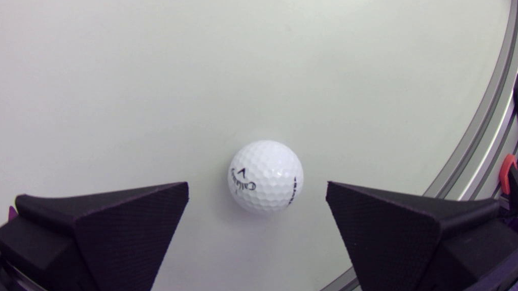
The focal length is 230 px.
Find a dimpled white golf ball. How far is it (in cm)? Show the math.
Pixel: (264, 171)
Edge pixels: (228, 177), (303, 177)
Span in the image = 303 - 228 = 75 px
Actual span ≈ 4.0 cm
Distance from the camera = focal length · actual span / span in the image = 230 · 4.0 / 75 = 12.3 cm
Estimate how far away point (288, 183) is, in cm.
11.4
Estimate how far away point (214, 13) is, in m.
0.139
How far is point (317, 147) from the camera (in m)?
0.152
